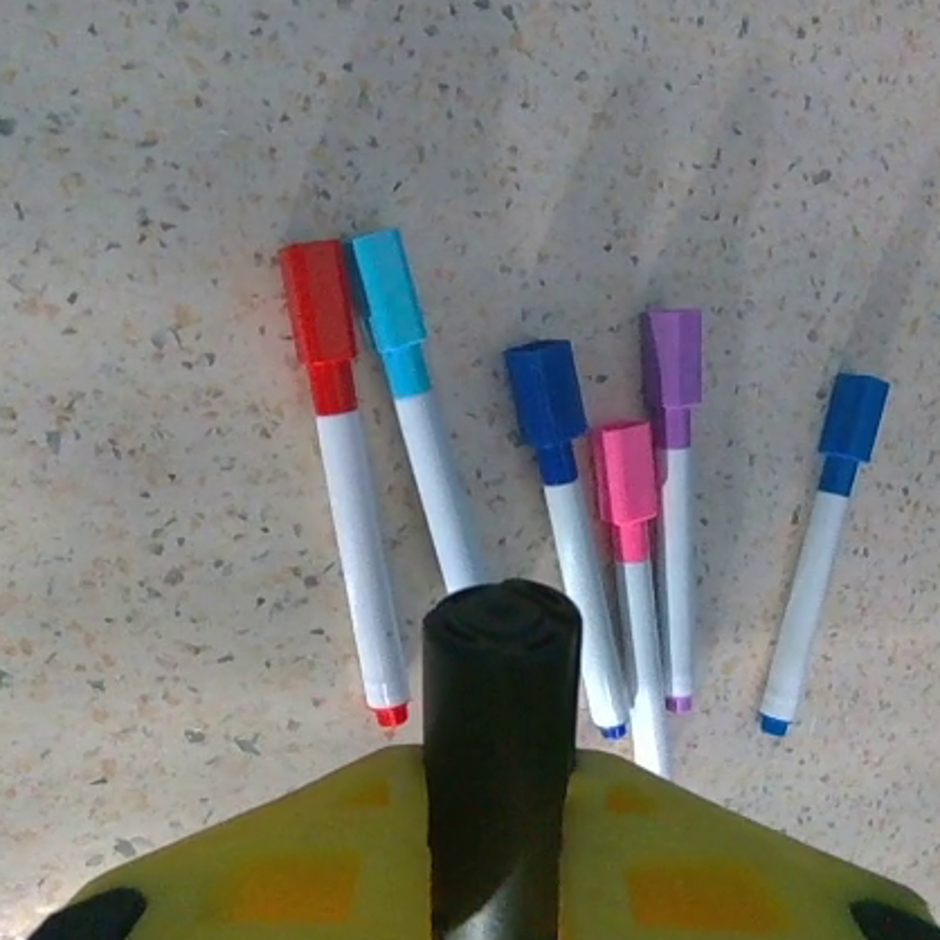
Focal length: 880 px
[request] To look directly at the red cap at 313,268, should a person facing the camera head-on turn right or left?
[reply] Right.
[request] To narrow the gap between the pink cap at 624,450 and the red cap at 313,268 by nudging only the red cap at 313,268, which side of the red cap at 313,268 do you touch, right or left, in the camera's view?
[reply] Left.
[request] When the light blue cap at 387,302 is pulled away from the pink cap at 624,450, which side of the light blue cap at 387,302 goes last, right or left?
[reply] Right.
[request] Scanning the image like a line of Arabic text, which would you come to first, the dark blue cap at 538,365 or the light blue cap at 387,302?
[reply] The dark blue cap.
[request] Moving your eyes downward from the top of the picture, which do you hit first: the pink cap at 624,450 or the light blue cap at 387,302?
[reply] The light blue cap.
